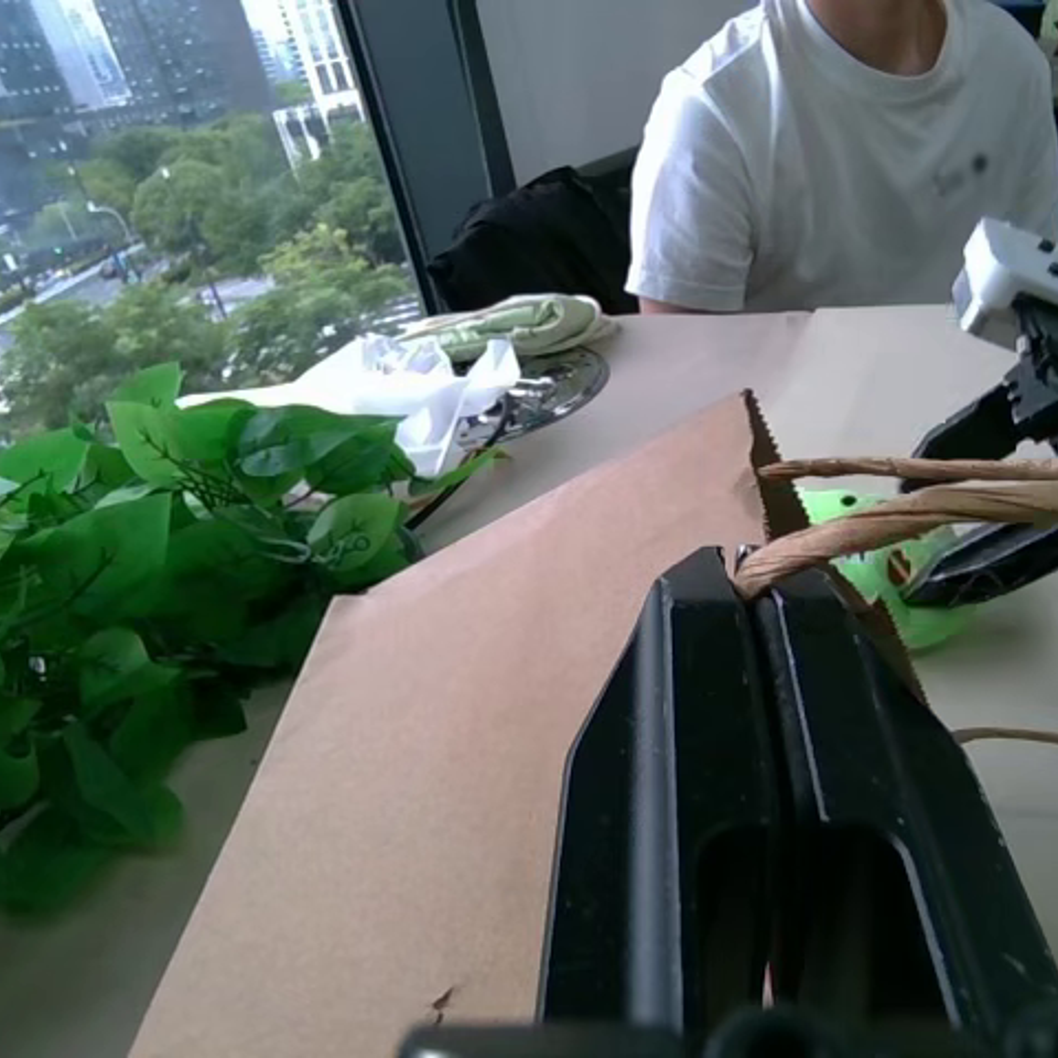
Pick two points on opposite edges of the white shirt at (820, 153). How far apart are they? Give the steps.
Physical size ~ 43.2 cm
Edges: (638, 159), (1057, 146)
Apparent size = sqrt((1057 - 638)**2 + (159 - 146)**2) = 419 px
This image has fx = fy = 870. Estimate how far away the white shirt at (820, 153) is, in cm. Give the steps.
Distance = focal length * physical size / apparent size = 870 * 43.2 / 419 = 89.7 cm
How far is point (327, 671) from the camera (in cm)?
21.7
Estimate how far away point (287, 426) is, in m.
0.41
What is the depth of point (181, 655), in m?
0.37
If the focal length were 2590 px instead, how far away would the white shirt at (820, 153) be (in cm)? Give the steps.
Distance = focal length * physical size / apparent size = 2590 * 43.2 / 419 = 267.0 cm
